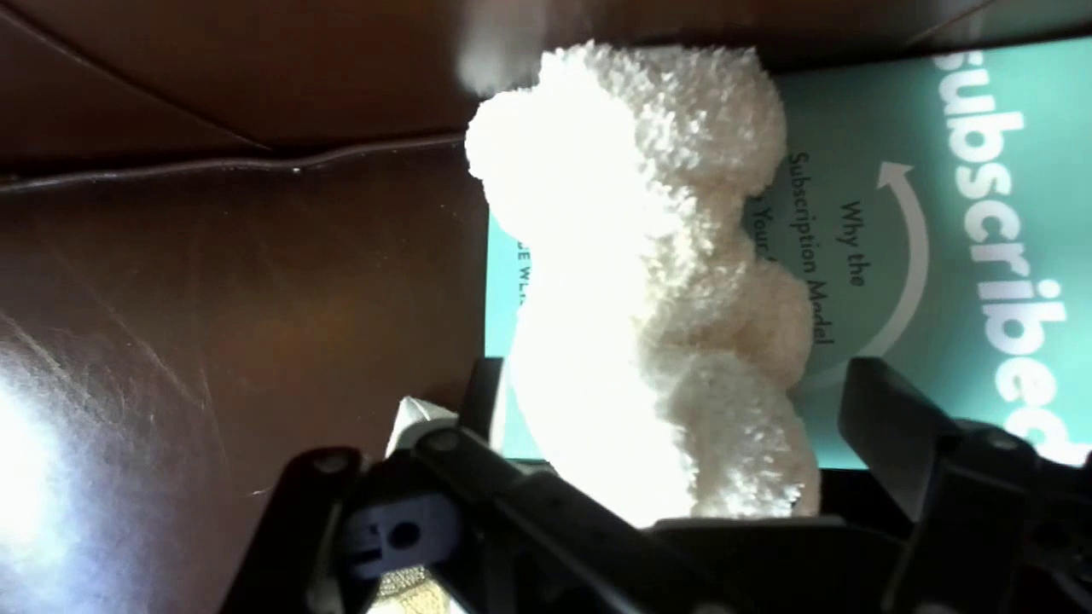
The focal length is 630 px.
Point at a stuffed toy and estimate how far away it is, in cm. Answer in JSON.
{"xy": [648, 289], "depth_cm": 18.0}
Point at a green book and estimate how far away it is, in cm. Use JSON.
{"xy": [947, 273], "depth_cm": 22.3}
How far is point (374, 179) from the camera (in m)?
0.300
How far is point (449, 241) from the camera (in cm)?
29.2
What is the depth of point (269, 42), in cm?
18.1
